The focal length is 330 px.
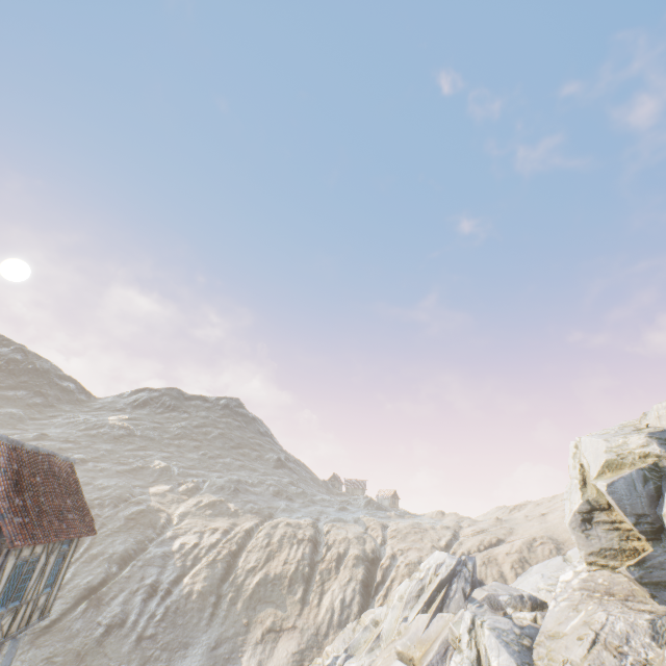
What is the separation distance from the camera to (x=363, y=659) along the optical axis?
25.4 m

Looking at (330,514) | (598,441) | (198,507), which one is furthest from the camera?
(330,514)

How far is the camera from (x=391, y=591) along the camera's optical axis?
3434 centimetres

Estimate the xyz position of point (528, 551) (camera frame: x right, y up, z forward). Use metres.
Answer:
(22.54, -25.19, 38.47)

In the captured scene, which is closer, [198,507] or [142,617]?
[142,617]

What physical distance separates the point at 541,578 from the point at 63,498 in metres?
33.9

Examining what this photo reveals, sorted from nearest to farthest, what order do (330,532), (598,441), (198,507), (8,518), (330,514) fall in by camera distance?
(8,518)
(598,441)
(330,532)
(198,507)
(330,514)

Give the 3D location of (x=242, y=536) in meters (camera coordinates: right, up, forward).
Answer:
(-12.06, -27.26, 44.62)

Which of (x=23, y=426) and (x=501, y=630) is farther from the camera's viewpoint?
(x=23, y=426)

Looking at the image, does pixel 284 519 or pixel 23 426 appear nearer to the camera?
pixel 284 519

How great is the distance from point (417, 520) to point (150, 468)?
169 ft

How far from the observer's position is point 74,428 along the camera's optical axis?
7494cm

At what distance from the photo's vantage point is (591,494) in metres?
21.7

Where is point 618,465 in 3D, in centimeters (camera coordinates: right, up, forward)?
(1729, -803, 2016)

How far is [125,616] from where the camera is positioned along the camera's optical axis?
94.9 feet

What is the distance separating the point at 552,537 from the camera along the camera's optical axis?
136 feet

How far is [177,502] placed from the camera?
2103 inches

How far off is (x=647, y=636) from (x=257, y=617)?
3004cm

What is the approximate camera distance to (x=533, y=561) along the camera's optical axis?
36500mm

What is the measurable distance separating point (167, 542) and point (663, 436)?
4840cm

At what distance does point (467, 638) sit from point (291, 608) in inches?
784

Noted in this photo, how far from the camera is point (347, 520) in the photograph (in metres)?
55.4

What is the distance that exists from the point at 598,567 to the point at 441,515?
50.0 metres
